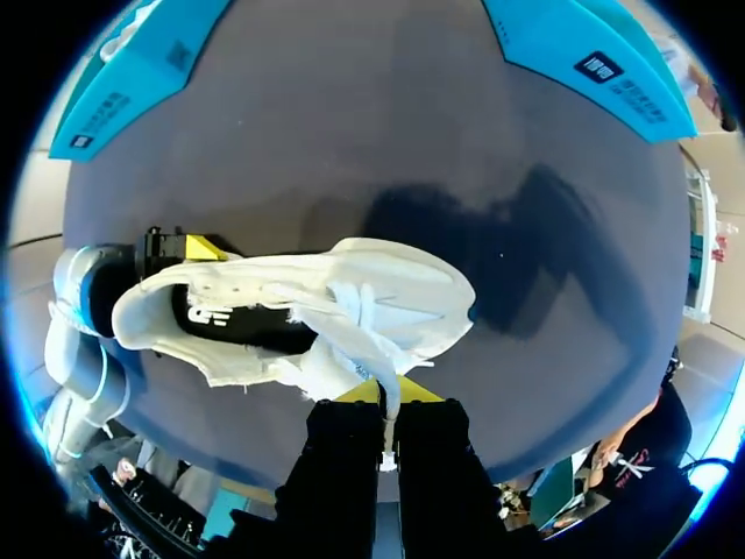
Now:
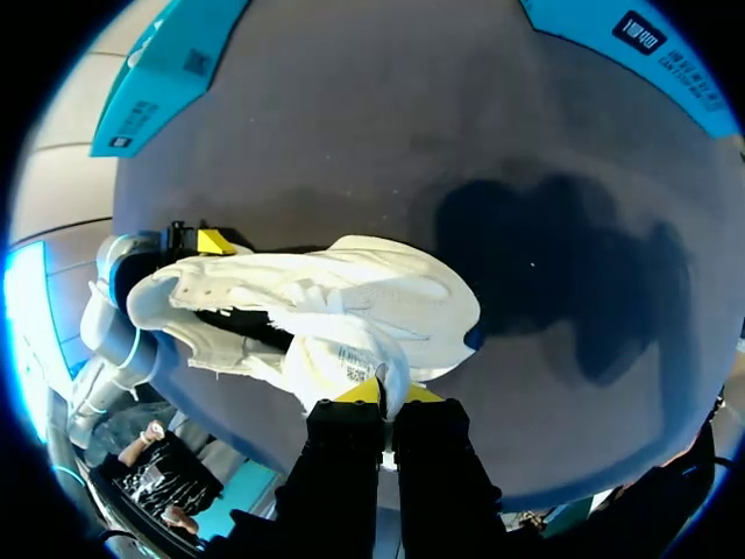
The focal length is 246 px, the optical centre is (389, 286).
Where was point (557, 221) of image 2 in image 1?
[526, 222]
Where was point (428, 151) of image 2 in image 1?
[422, 162]
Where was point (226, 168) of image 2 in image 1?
[206, 169]
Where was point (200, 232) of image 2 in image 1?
[188, 237]
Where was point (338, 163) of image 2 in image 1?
[336, 168]
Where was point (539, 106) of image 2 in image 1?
[513, 126]
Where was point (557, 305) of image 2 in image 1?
[529, 290]
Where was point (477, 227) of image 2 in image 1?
[464, 228]
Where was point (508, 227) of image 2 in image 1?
[488, 228]
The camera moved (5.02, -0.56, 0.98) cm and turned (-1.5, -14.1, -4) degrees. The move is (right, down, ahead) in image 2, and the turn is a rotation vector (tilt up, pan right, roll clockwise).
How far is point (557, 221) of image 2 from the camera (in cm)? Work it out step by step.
In image 1: (526, 222)
Lens distortion: too large to triangulate
Depth by eye ≈ 15.1 cm
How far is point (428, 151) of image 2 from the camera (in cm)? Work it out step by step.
In image 1: (422, 162)
Lens distortion: too large to triangulate
Depth by eye ≈ 16.2 cm
